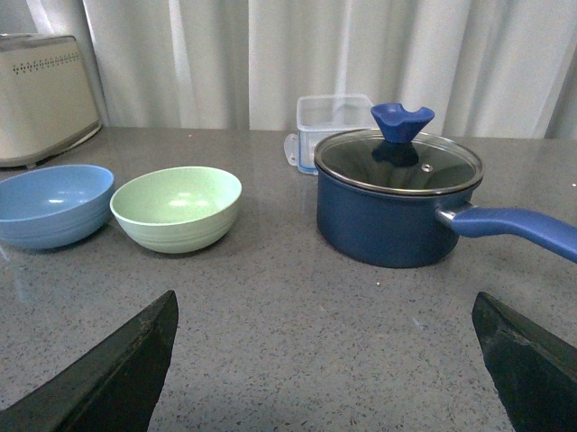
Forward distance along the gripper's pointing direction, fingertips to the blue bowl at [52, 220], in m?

around 0.223 m

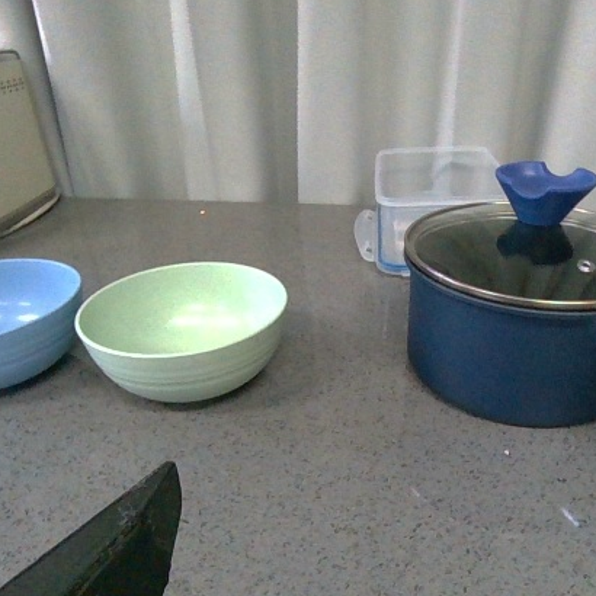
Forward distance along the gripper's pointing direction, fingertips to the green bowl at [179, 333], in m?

around 0.305 m

